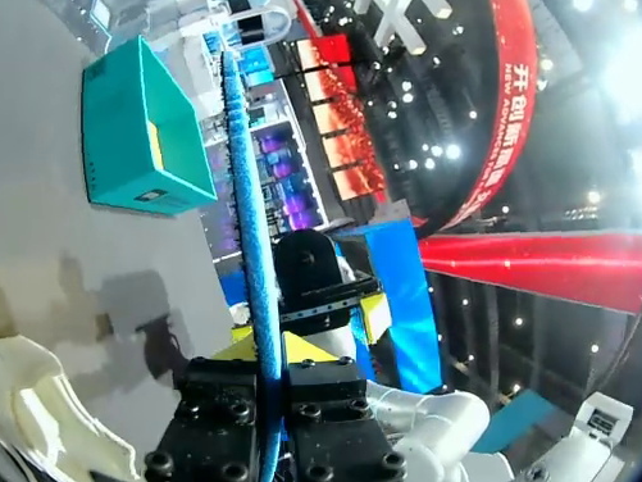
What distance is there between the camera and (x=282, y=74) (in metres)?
6.024

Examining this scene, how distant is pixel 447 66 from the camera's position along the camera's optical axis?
4.131 m

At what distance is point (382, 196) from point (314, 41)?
184.45 inches

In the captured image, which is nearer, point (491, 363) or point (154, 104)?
point (154, 104)

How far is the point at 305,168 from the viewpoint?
6423 millimetres

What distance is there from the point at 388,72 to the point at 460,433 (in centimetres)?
719.1

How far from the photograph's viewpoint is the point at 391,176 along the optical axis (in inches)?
265.23

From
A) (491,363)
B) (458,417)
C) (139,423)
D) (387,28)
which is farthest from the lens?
(491,363)

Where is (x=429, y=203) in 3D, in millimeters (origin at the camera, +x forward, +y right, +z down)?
(6048, 2604, -872)

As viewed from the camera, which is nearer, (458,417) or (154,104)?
(458,417)

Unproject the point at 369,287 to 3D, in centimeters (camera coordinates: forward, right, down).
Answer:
(25.9, 4.8, 4.5)

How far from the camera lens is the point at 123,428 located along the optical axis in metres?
0.228

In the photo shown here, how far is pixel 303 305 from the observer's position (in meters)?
0.262

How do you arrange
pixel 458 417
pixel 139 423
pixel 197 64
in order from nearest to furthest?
pixel 139 423
pixel 458 417
pixel 197 64

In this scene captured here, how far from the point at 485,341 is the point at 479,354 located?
442 mm

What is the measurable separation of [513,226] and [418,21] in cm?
456.6

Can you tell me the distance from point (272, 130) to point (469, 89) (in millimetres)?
4671

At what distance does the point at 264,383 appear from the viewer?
0.073 m

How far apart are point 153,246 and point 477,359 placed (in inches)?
281.76

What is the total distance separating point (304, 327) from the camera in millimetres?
268

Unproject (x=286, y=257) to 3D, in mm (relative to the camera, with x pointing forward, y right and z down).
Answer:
(274, -35, 16)

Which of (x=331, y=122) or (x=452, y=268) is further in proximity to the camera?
(x=331, y=122)

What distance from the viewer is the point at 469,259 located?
4433 millimetres
